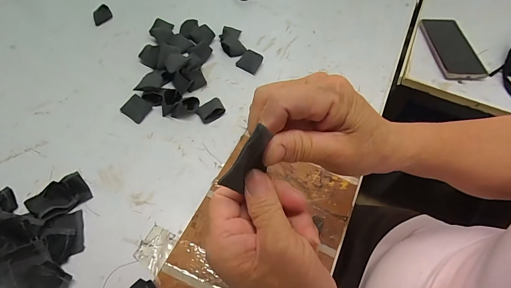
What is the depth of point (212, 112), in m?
0.46
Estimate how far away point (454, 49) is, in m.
0.54
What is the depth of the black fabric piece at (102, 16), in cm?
58.5
